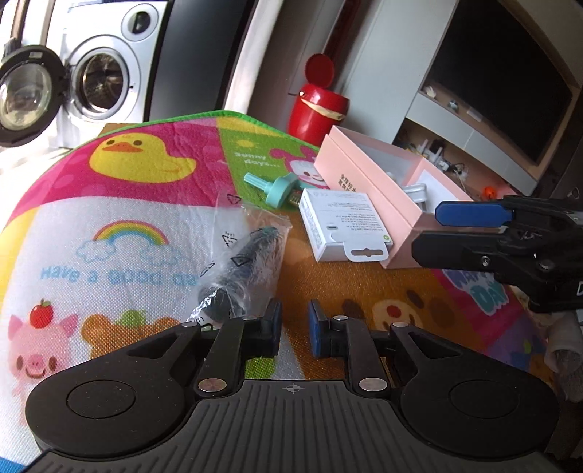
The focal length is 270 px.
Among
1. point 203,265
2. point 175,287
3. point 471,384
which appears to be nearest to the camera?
point 471,384

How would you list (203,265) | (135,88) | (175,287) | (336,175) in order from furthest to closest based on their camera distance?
(135,88)
(336,175)
(203,265)
(175,287)

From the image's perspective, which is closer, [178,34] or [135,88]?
[178,34]

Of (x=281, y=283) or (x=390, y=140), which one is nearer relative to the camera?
(x=281, y=283)

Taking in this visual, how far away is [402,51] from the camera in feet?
4.142

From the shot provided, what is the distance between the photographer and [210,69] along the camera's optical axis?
96.1 centimetres

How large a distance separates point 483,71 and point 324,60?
4.250ft

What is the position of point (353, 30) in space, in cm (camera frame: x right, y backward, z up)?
(39.5, -134.0, 136.0)

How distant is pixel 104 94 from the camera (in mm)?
1012

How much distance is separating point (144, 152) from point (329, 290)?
248 millimetres

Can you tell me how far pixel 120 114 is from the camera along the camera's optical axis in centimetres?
101.9

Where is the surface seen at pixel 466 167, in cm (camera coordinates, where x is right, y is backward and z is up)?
(163.3, -211.5, 68.7)

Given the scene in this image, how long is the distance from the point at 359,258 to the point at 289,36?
4.389 ft

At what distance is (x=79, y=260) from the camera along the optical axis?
0.142m

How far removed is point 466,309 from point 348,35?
1.828 meters

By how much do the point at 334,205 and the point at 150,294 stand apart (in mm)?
174

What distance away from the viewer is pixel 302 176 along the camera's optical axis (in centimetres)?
34.9

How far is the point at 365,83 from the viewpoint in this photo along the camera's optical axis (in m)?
1.423

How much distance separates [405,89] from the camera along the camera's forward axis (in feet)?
4.666

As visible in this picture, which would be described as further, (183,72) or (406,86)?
(406,86)

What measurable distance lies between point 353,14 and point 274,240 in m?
1.902

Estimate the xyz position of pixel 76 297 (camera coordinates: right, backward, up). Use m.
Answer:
(-0.130, -0.124, -0.034)

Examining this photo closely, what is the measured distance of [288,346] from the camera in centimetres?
16.1
